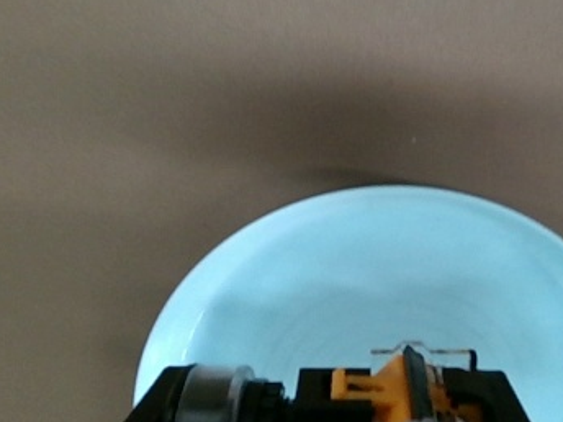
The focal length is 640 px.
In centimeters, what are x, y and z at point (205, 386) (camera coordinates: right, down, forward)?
(-1.5, 3.6, 13.7)

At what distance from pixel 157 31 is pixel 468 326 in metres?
0.152

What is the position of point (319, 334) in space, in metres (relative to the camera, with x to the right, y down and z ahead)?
(0.015, 0.046, 0.240)

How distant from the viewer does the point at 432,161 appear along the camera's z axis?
21.7cm

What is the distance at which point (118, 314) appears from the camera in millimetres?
251

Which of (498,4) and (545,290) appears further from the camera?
(545,290)

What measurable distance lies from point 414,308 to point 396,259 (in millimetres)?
21

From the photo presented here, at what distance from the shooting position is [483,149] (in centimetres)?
21.3

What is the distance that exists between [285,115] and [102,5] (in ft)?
0.231

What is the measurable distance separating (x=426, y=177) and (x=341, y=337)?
0.068 meters

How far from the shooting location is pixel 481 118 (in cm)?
21.0

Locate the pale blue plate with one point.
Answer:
(509,280)

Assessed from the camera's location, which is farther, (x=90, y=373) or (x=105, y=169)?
(x=90, y=373)

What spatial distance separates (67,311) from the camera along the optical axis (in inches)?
9.97

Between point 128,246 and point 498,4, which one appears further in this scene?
point 128,246

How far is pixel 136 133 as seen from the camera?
0.752 feet

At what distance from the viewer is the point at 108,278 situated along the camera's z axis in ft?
0.810

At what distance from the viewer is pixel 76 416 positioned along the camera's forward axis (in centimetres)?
26.6
